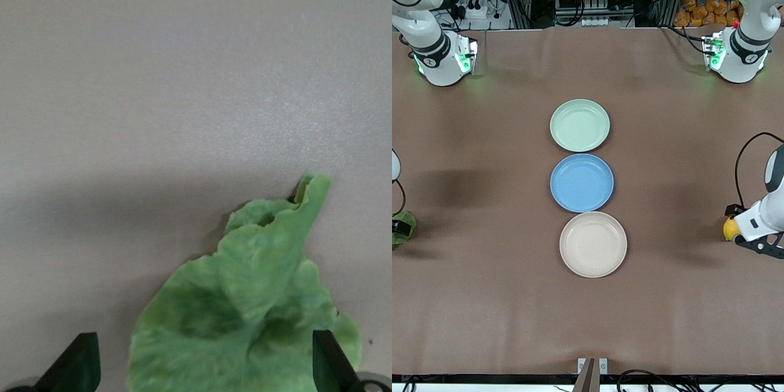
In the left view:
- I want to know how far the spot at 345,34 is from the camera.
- Roughly 176 mm
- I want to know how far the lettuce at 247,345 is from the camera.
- Roughly 186 mm
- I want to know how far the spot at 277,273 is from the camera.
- Roughly 178 mm
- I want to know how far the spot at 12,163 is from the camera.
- Roughly 197 mm
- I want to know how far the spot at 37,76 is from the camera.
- Roughly 192 mm
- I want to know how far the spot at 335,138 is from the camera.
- Roughly 182 mm
